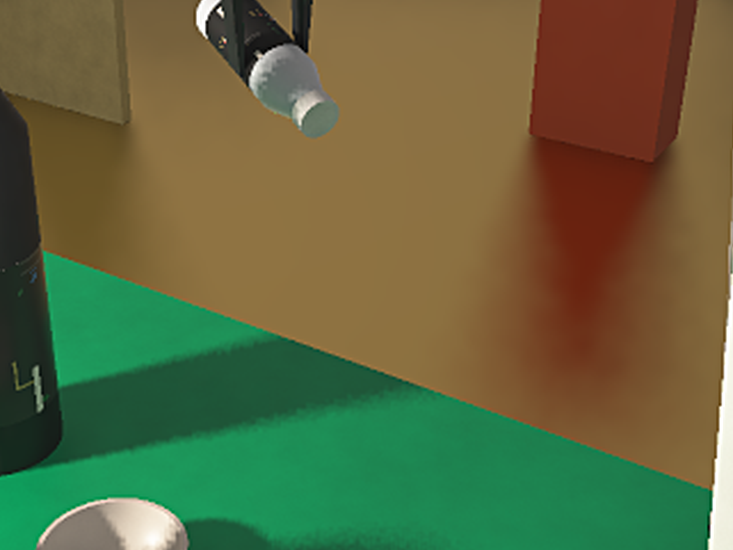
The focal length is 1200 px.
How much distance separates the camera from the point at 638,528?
778mm

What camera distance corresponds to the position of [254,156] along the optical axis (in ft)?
9.22

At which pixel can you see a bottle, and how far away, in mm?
(272, 65), 803 mm

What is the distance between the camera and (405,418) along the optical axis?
871 mm

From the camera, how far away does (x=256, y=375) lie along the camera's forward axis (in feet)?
3.00
